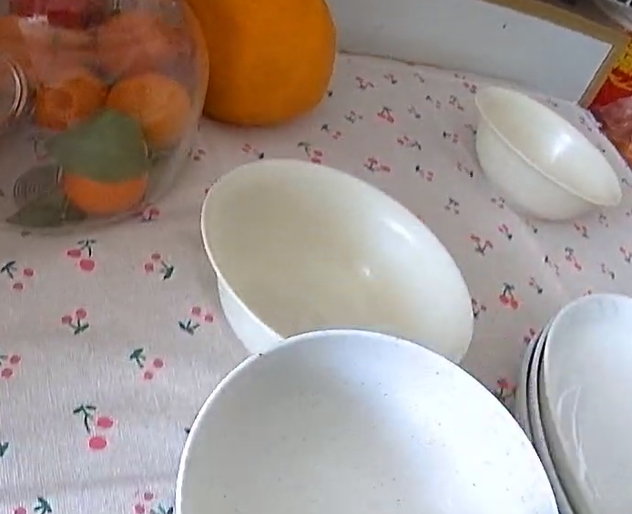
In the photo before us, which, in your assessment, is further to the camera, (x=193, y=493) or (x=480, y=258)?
(x=480, y=258)

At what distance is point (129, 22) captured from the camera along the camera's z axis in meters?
0.25

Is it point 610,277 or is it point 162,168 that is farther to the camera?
point 610,277

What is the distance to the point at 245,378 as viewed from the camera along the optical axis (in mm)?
169

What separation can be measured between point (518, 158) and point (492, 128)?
23 millimetres

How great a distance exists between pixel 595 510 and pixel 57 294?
223 mm

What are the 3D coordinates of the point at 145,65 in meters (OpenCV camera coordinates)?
(-0.066, -0.080, 0.264)

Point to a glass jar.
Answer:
(60, 87)

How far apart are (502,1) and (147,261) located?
0.41 meters

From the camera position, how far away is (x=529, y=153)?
457 millimetres

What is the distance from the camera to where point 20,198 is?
260 millimetres

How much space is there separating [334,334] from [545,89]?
0.52 meters

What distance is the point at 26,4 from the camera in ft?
0.71

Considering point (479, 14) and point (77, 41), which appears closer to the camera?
point (77, 41)

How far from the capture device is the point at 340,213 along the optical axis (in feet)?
0.97

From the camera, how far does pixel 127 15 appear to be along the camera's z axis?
0.800ft

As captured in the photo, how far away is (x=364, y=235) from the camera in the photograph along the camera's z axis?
0.30m

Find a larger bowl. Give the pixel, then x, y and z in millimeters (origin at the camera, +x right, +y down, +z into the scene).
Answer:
[333, 260], at (8, 1, 302)

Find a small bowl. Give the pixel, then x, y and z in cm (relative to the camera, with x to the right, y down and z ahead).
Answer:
[548,153], at (16.4, -7.8, 45.6)

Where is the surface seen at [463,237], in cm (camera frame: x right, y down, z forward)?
(8.3, -1.3, 37.4)
